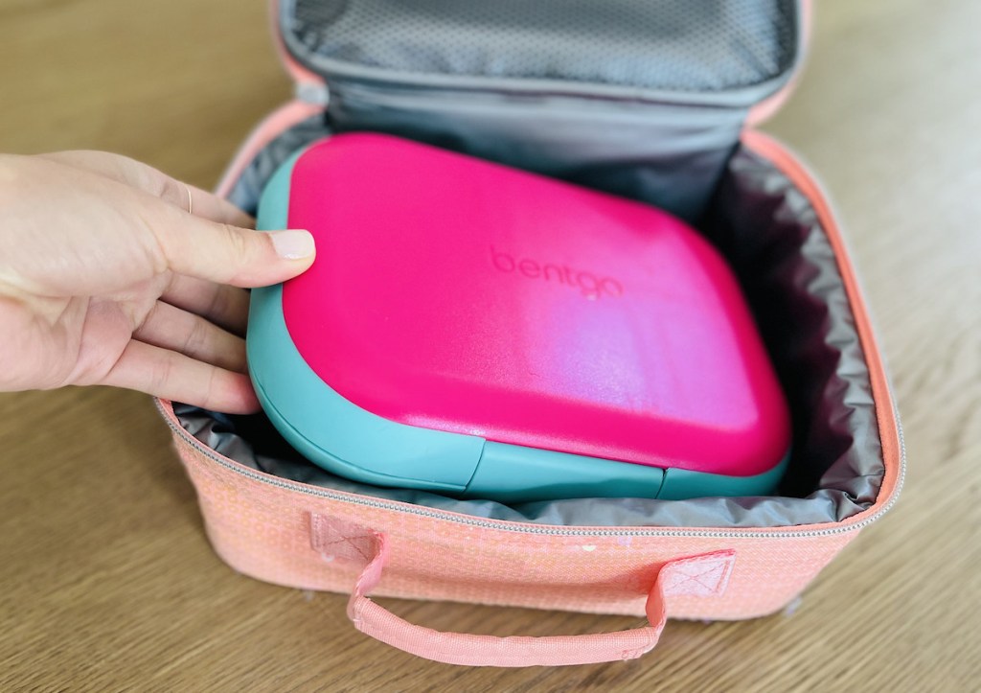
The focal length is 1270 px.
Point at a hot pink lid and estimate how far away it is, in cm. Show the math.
Location: (526, 311)
Endpoints: (290, 224), (785, 408)
Size in the image = √((785 − 290)² + (408 − 224)²) = 528 px
Real size ≈ 20.0 cm
Depth = focal length × real size / size in the image = 1270 × 20.0 / 528 = 48.1 cm
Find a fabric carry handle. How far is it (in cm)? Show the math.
Location: (518, 648)
Endpoints: (348, 610), (721, 592)
Size in the image = √((721 − 348)² + (610 − 592)²) = 373 px
Real size ≈ 13.0 cm
Depth = focal length × real size / size in the image = 1270 × 13.0 / 373 = 44.3 cm
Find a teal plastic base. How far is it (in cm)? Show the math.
Location: (422, 447)
Endpoints: (250, 357), (768, 494)
Size in the image = √((768 − 250)² + (494 − 357)²) = 536 px
Real size ≈ 19.1 cm
Depth = focal length × real size / size in the image = 1270 × 19.1 / 536 = 45.3 cm
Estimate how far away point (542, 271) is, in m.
0.497
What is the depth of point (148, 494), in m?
0.505
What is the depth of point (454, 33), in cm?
54.3
